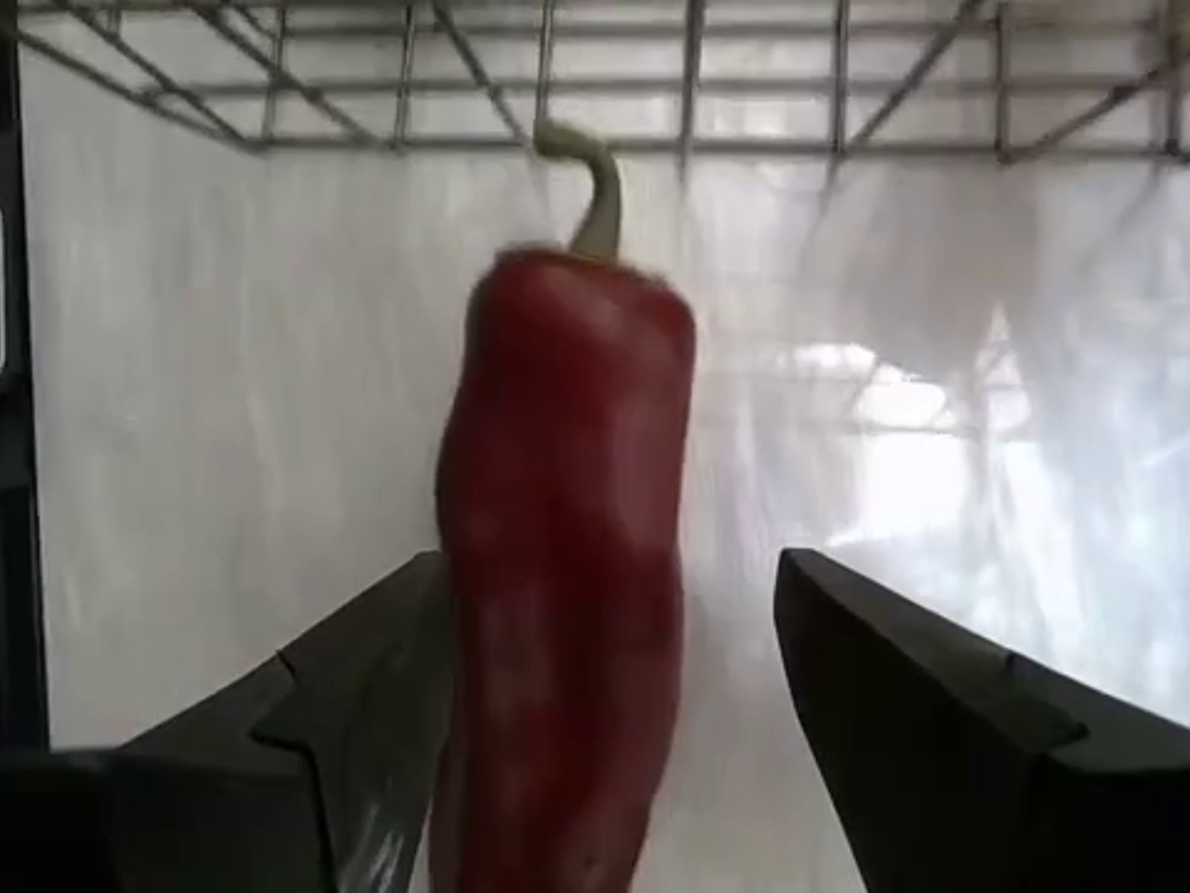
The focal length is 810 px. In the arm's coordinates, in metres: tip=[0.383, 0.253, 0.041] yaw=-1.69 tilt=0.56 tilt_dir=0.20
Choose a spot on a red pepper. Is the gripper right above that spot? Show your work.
Red pepper: at (564, 450)
Where the gripper would land: (617, 587)
Error right in the picture ≈ -0.007 m
Error up in the picture ≈ 0.018 m
Picture right, in the arm's axes = (cos(yaw), sin(yaw)) = (cos(-1.69), sin(-1.69)) = (-0.119, -0.993)
Picture up, in the arm's axes = (-sin(yaw), cos(yaw)) = (0.993, -0.119)
Move = error right · picture right + error up · picture up = -0.007 · (-0.119, -0.993) + 0.018 · (0.993, -0.119) = (0.019, 0.005) m
Target = tip + move = (0.383, 0.253) + (0.019, 0.005) = (0.402, 0.258) m
Distance to move = √(0.019² + 0.005²) = 0.01965 m
Lined up (within 0.02 m)? 0.01965 < 0.02, so yes
